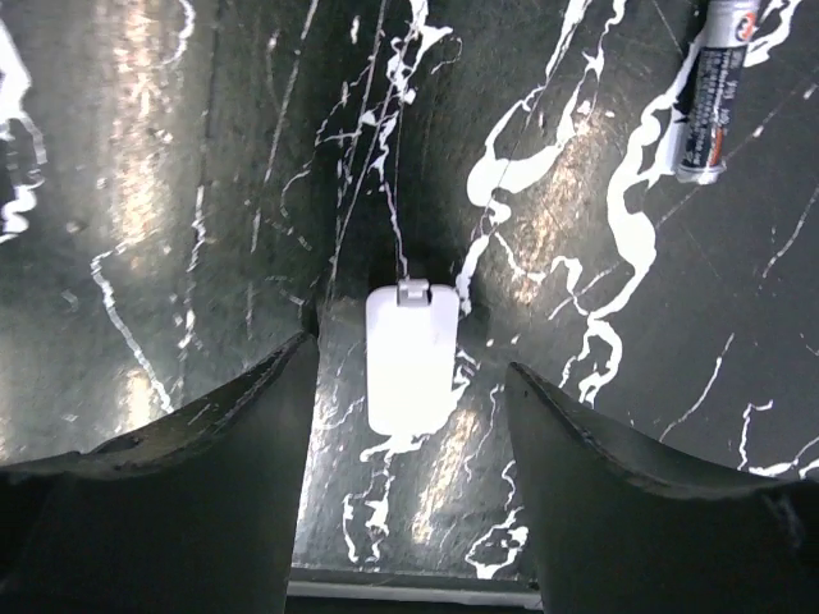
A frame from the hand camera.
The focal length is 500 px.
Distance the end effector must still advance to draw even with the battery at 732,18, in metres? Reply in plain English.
The battery at 732,18 lies ahead of the gripper tips, along the gripper axis, by 0.043 m.
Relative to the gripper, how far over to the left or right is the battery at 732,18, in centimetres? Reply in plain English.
Measured left/right from the fingertips, the battery at 732,18 sits 7.5 cm right.
